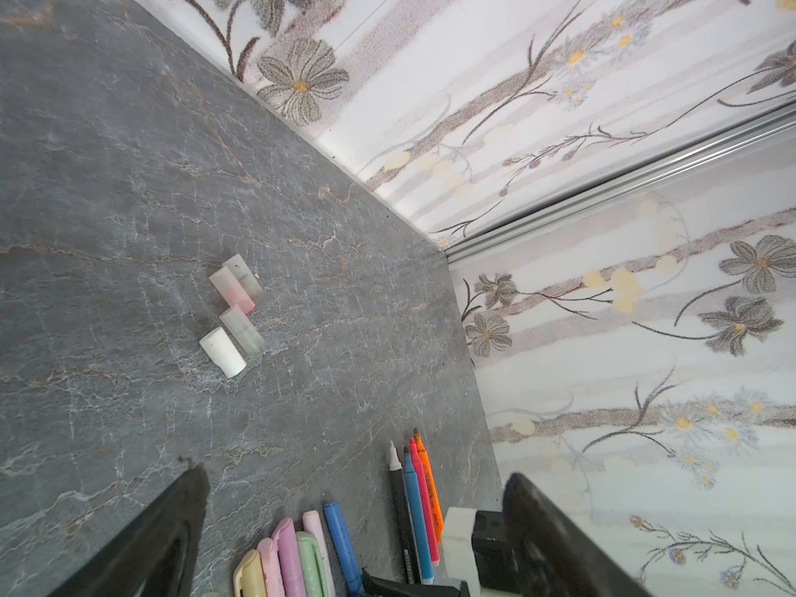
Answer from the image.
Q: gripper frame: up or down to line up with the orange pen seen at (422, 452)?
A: down
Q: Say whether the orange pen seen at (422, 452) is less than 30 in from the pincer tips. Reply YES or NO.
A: YES
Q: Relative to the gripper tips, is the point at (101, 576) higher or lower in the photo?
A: lower
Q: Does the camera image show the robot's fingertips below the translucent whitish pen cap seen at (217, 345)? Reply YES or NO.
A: YES
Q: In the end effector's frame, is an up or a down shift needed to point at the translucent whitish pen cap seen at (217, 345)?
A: down
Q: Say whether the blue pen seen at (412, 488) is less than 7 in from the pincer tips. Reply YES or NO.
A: NO
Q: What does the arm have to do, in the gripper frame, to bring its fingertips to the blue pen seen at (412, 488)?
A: right 2.6 in, then down 9.9 in, then forward 6.8 in
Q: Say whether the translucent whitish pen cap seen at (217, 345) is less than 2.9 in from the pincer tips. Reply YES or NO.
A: NO
